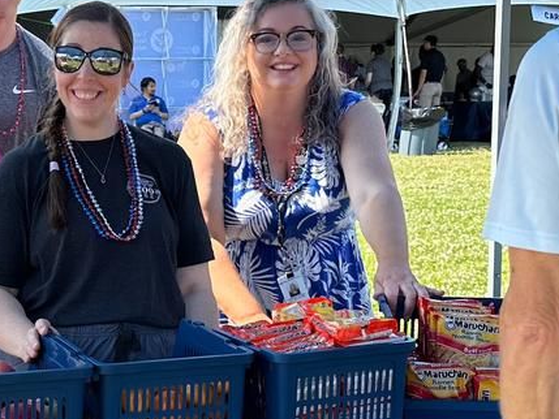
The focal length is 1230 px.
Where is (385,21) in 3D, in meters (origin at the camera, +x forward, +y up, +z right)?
(24.59, 3.76, 2.10)

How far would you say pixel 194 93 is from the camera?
1493 cm

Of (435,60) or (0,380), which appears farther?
(435,60)

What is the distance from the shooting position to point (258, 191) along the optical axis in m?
3.20

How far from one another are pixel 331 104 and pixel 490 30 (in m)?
22.0

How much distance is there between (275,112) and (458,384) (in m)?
1.08

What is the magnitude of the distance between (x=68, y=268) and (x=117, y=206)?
16cm

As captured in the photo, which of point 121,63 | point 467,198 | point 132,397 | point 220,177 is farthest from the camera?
point 467,198

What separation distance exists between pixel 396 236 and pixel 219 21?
40.2 feet

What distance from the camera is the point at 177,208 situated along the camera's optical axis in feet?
8.56

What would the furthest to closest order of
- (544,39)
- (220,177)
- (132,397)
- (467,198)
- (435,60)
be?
1. (435,60)
2. (467,198)
3. (220,177)
4. (132,397)
5. (544,39)

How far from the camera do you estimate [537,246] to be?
163cm

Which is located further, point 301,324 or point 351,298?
point 351,298

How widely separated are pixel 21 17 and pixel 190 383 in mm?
15840

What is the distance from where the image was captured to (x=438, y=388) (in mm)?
2388

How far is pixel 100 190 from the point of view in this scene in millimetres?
2475

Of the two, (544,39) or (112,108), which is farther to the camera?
(112,108)

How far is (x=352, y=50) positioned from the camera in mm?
23980

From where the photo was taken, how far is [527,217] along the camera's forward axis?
5.36ft

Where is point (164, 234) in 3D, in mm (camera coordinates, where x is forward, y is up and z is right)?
(2525, -52, -235)

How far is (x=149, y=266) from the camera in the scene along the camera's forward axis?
2.49 meters

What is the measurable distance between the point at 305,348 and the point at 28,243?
24.4 inches

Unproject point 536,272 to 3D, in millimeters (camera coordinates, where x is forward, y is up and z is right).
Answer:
(1653, -83, 340)
